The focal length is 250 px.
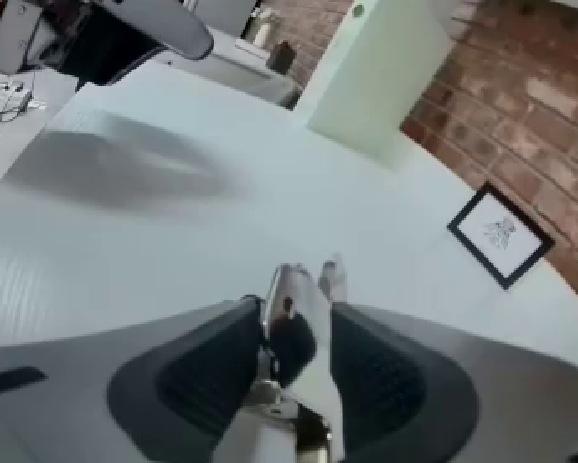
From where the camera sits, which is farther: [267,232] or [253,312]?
[267,232]

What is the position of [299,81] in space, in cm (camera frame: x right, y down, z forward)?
(4.9, -73.1, 108.9)

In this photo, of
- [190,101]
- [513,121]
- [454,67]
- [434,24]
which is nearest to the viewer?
[190,101]

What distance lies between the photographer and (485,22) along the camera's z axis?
38.2 cm

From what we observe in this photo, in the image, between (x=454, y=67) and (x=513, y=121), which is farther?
(x=454, y=67)

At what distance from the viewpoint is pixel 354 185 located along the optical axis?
0.357 meters

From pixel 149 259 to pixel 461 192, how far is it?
1.672ft

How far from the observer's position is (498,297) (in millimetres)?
318

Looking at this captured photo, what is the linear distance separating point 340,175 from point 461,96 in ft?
1.379

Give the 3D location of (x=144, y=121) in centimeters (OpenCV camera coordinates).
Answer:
(-15.3, -10.9, 22.5)

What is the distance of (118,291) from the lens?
11.8 centimetres

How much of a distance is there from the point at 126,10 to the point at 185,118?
0.565 feet

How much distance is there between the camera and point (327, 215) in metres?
0.266

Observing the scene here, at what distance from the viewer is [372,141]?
1.796 feet

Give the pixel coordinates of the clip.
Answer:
(277, 292)

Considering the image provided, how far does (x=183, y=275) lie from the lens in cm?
14.3

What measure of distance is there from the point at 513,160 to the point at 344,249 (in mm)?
453

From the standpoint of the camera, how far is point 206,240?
0.556ft
